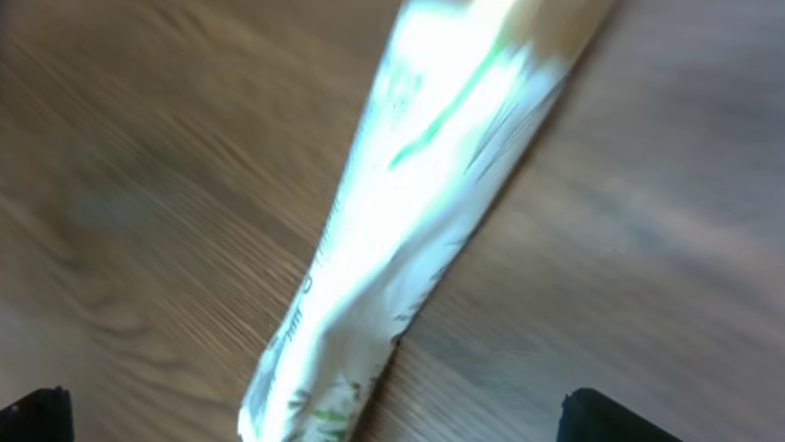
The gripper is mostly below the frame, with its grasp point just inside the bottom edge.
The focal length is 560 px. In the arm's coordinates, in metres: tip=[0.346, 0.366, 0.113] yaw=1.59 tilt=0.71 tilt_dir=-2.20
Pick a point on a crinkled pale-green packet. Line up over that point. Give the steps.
Crinkled pale-green packet: pixel (496, 26)
Going straight down, the gripper lands at: (499, 316)
Offset right in the picture: about 0.012 m
Offset up in the picture: about 0.082 m
Picture right, in the arm's axes = (cos(yaw), sin(yaw)) = (cos(1.59), sin(1.59)) = (-0.019, 1.000)
Picture up, in the arm's axes = (-sin(yaw), cos(yaw)) = (-1.000, -0.019)
Move = offset right * picture right + offset up * picture up = 0.012 * (-0.019, 1.000) + 0.082 * (-1.000, -0.019) = (-0.082, 0.010) m
New position = tip + move = (0.346, 0.366) + (-0.082, 0.010) = (0.264, 0.376) m
Length of the move = sqrt((-0.082)^2 + 0.010^2) = 0.083 m
Lined up to begin with (within 0.02 m)? 0.083 >= 0.02, so no
